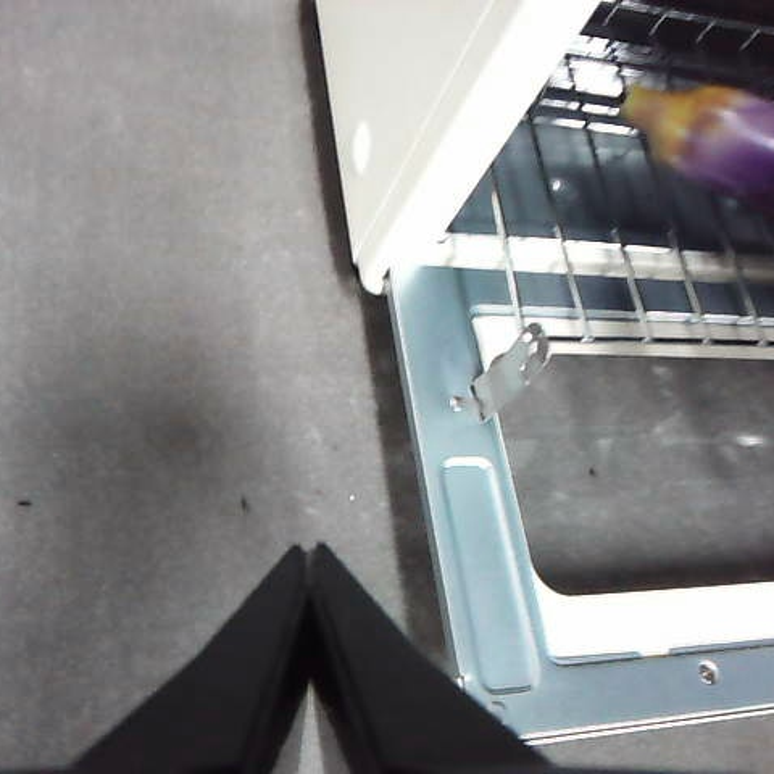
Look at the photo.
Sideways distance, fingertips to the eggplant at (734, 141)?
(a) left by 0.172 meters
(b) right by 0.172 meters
(b) right by 0.172 meters
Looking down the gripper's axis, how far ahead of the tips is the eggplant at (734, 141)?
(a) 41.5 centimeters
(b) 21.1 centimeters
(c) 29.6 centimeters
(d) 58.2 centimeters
(b) 21.1 centimeters
